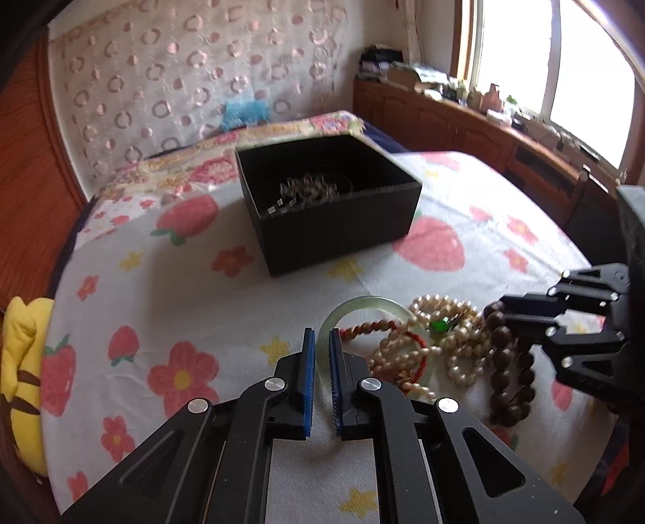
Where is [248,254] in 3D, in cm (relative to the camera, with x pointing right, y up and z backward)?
(-6.1, 1.6, -19.9)

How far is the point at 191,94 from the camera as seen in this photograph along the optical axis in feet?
4.16

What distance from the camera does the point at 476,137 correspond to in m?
1.01

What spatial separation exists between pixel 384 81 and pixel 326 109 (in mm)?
569

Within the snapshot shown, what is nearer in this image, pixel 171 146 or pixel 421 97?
pixel 421 97

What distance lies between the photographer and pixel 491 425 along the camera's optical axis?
0.11 m

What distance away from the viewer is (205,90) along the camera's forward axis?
1305 millimetres

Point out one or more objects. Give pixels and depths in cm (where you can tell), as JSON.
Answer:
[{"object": "cluttered wooden cabinet", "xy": [484, 121], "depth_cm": 91.6}, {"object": "yellow plush", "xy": [20, 363]}, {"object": "small green stone", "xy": [440, 325], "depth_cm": 14.4}, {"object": "pale green jade bangle", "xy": [359, 301]}, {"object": "open black box", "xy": [335, 226], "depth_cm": 16.7}, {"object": "red cord bracelet", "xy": [371, 327]}]

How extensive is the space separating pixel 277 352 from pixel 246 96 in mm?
2042

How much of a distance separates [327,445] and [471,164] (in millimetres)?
449

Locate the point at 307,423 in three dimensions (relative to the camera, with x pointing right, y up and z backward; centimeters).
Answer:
(-0.5, -4.6, -6.7)

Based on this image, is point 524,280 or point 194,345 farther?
point 524,280

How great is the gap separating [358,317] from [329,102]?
2.18 m

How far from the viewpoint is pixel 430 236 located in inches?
8.57

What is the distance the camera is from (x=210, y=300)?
170 millimetres

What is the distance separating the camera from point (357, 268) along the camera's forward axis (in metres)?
0.19

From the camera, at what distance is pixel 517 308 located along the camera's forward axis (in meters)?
0.15
